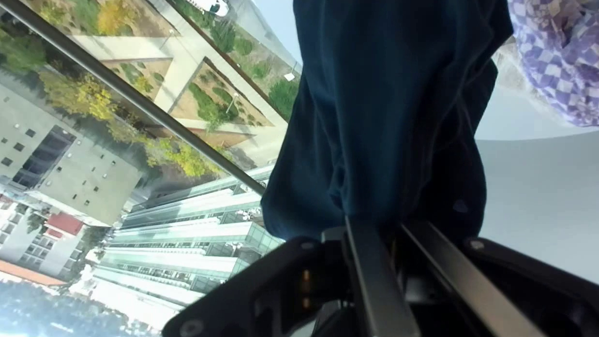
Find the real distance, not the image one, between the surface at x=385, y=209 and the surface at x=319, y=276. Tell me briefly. roughly 3.8 cm
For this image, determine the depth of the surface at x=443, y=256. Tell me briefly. It's 10.7 cm away.
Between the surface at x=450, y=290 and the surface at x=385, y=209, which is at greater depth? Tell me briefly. The surface at x=385, y=209 is the farther one.
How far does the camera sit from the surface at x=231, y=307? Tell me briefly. Maybe 8.8 cm.
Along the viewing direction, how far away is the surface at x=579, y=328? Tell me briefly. It's about 9.4 cm away.
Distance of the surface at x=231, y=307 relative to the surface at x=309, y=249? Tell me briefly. ~3.5 cm
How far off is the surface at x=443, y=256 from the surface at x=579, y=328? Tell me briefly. It comes to 3.8 cm.
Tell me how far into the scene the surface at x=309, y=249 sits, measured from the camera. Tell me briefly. The depth is 11.5 cm.
